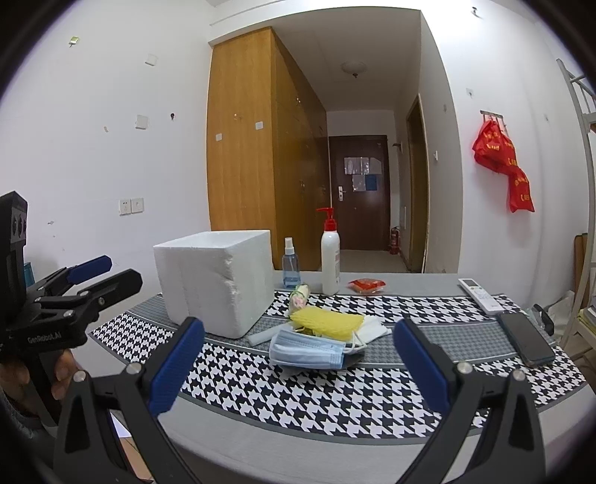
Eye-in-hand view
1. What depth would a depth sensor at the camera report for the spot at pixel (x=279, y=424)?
Roughly 0.19 m from the viewpoint.
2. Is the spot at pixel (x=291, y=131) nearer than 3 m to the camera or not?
Yes
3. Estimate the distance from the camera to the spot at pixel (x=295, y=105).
Close to 1.91 m.
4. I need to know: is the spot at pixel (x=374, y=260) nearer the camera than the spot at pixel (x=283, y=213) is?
No
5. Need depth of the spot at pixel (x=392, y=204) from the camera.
Roughly 3.66 m from the viewpoint.
